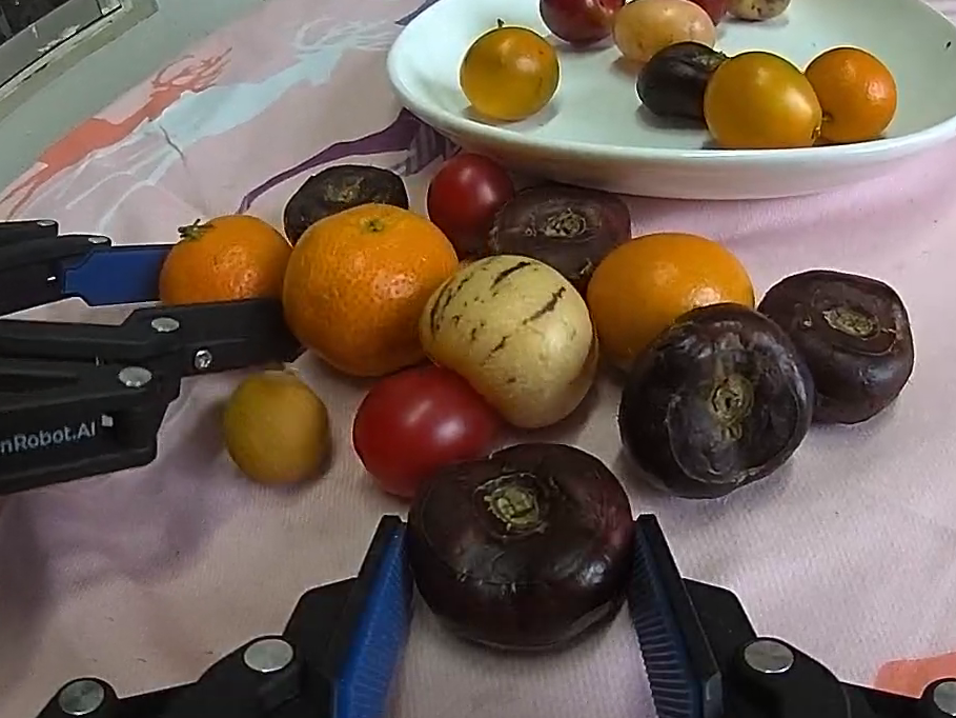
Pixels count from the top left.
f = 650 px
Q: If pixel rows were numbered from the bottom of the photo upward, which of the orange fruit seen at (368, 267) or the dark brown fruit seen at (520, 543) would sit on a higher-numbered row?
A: The orange fruit.
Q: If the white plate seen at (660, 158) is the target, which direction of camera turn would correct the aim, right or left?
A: Right.
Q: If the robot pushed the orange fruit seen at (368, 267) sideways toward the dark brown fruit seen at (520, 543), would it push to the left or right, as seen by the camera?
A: Right.
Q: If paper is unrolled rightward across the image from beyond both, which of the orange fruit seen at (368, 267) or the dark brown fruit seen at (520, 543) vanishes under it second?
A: The dark brown fruit.
